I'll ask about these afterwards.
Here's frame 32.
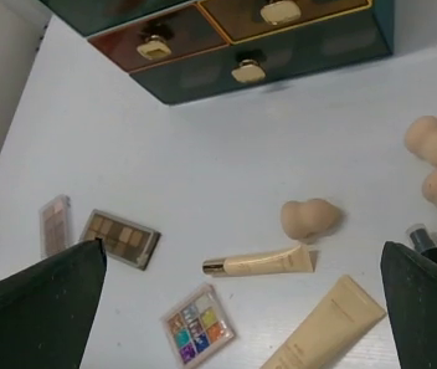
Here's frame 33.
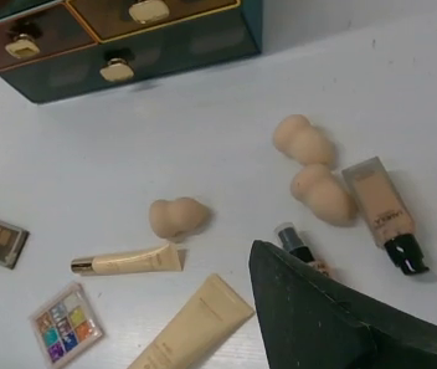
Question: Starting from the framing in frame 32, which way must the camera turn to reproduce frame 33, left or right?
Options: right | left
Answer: right

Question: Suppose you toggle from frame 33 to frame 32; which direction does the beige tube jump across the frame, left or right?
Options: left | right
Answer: right

